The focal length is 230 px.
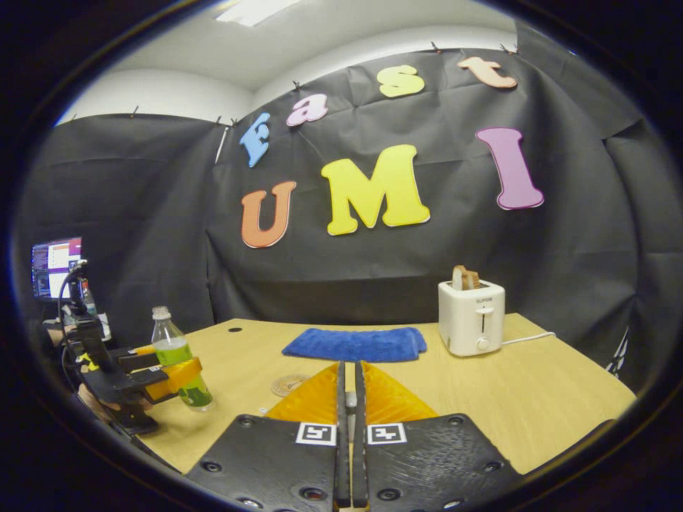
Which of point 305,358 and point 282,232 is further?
point 282,232

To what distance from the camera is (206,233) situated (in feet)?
3.53

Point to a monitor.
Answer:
(55, 264)

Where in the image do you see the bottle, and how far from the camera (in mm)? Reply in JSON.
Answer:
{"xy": [173, 352], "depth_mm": 225}

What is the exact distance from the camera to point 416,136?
0.67 m

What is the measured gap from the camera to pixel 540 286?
1.521 feet

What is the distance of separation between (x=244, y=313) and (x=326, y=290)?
478 millimetres

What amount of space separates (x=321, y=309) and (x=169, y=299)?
0.75m

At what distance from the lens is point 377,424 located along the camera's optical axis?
0.219 feet

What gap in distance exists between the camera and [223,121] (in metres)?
1.26

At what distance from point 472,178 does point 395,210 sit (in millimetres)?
271

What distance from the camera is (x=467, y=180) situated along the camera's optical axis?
56.7 cm

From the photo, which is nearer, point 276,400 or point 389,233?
point 276,400

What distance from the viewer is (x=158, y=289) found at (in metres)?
0.81

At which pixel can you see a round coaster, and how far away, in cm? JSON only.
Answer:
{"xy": [288, 385], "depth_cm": 36.9}

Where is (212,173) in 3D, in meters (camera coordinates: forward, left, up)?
(1.174, 0.805, 0.584)

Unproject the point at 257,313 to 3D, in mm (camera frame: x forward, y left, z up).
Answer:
(937, 374, -284)

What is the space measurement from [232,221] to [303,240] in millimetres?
472

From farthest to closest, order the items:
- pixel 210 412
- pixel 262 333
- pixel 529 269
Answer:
pixel 262 333
pixel 529 269
pixel 210 412

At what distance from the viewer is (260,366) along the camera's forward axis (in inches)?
17.94
